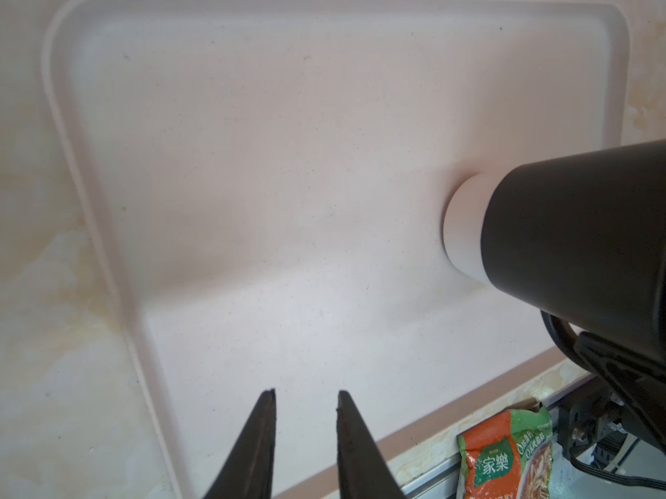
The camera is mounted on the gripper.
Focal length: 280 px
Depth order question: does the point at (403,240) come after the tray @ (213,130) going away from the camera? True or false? True.
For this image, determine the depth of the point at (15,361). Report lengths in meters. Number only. 0.111
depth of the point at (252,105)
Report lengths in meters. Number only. 0.134
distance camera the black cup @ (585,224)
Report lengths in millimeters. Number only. 122
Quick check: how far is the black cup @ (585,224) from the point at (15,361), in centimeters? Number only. 24.8
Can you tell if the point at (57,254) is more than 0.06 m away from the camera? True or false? True.
